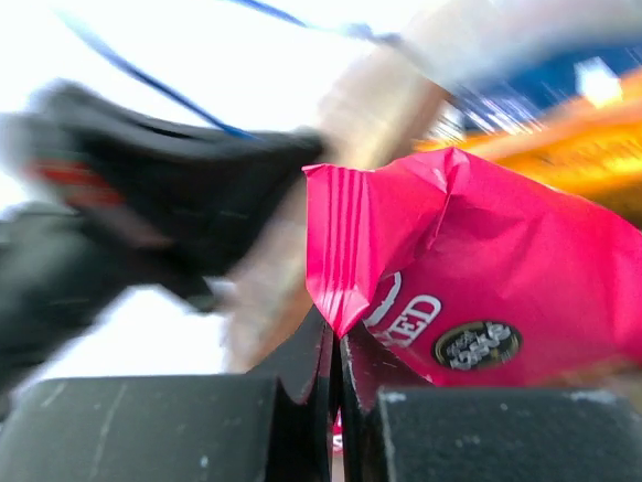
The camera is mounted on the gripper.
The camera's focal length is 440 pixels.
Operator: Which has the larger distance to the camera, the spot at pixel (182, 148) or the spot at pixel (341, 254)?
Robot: The spot at pixel (182, 148)
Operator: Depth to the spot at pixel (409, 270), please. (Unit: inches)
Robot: 4.8 inches
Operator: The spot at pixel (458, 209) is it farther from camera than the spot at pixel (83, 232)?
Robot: No
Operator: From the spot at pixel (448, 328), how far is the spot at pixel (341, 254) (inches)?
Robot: 2.1 inches
